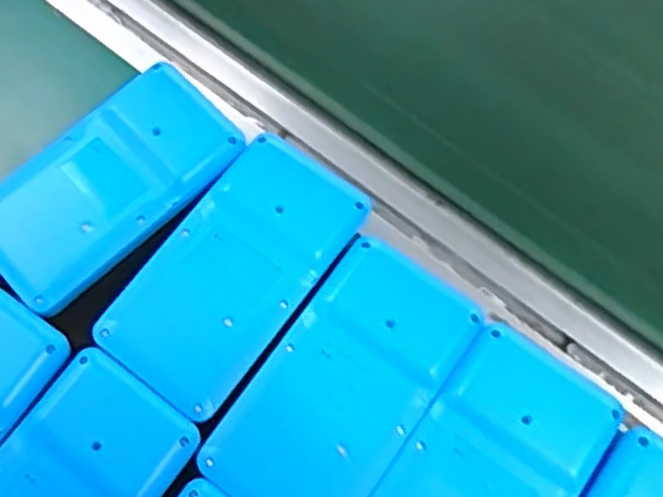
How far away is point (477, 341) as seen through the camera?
14.51 inches

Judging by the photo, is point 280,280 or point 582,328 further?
point 582,328

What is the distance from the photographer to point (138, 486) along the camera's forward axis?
0.332 metres

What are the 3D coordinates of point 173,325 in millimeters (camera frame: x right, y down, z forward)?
(-75, 36, 360)

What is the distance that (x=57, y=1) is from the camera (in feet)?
1.480

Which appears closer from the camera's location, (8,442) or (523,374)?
(8,442)

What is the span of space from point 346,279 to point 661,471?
0.155m

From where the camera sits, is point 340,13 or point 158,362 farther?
point 340,13

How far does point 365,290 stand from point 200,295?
0.078 meters

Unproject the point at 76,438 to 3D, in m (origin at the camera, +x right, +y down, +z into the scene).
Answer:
(-0.113, 0.085, 0.334)

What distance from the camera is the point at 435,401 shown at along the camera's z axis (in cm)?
35.9

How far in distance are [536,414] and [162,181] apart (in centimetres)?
20.4

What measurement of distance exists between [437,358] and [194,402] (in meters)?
0.112

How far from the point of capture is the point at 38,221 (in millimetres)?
368

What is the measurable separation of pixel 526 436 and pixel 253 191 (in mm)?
166

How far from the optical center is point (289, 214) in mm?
381

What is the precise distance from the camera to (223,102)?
0.440m

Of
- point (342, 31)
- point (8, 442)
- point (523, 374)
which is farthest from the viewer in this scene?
point (342, 31)

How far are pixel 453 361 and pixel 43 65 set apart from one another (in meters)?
0.296

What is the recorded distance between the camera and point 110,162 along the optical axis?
0.381m

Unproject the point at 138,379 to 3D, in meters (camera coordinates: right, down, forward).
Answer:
(-0.088, 0.060, 0.347)

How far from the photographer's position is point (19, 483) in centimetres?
32.7

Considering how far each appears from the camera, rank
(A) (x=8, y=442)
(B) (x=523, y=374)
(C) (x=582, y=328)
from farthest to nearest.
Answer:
(C) (x=582, y=328) → (B) (x=523, y=374) → (A) (x=8, y=442)
